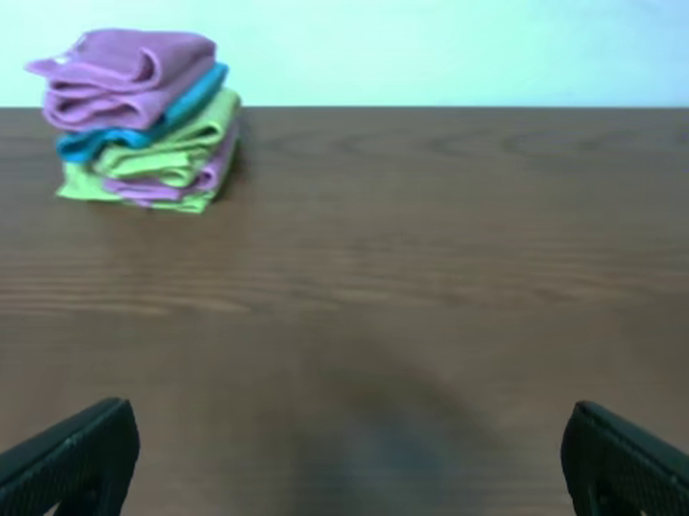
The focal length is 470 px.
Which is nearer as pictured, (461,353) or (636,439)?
(636,439)

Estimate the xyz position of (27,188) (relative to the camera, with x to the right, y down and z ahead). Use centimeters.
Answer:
(-32.9, -7.2, 48.2)

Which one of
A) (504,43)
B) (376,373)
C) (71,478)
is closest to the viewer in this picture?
(71,478)

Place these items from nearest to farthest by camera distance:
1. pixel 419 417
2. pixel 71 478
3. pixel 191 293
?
1. pixel 71 478
2. pixel 419 417
3. pixel 191 293

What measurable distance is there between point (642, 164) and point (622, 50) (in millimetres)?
186

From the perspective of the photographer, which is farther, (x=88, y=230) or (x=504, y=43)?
(x=504, y=43)

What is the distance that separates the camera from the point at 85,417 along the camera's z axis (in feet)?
0.264

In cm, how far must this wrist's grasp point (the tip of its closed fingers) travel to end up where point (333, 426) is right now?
23.3

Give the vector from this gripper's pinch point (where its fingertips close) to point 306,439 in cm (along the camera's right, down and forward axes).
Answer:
(-2.5, 8.6, 21.1)

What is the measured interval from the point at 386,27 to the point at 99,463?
62.3 centimetres

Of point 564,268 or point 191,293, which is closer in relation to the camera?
point 191,293

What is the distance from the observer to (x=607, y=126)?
627 mm

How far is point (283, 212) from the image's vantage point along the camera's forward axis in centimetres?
46.9

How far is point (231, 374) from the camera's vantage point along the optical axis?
1.110ft

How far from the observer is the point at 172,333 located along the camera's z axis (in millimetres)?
362

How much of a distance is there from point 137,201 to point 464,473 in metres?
0.379

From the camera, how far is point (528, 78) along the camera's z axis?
25.66 inches

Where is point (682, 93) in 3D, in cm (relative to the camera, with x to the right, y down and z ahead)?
(50.0, -24.3, 68.0)

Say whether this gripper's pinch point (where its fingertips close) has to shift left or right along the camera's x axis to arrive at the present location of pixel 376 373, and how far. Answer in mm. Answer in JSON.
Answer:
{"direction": "right", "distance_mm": 24}

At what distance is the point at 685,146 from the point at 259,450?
639 mm

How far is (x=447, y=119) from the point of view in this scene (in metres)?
0.620

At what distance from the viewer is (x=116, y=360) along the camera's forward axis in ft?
1.124

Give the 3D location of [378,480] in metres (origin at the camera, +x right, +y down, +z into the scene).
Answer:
(0.021, 0.139, 0.289)

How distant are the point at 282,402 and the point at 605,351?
0.253 m

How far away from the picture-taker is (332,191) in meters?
0.498

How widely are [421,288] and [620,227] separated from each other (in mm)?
236

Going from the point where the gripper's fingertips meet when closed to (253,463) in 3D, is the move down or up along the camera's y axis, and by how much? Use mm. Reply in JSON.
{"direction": "down", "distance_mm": 96}
